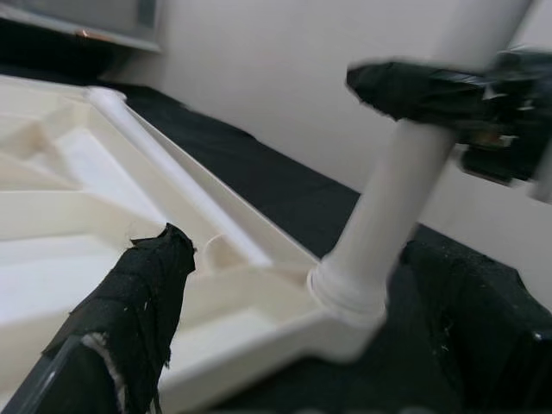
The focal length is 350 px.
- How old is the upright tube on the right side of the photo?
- The photo can't show how old the tube is.
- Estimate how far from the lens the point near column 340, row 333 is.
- 21.1cm
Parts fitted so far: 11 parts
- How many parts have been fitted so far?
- 11 parts
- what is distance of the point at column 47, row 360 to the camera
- 5.4cm
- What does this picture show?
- A close view of a pale, ribbed frame with a white tube standing at its corner, with dark gripper fingers in front and a dark surface and a plain light wall behind.
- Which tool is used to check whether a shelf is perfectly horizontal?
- A spirit level
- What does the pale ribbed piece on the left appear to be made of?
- It appears to be made of plastic.
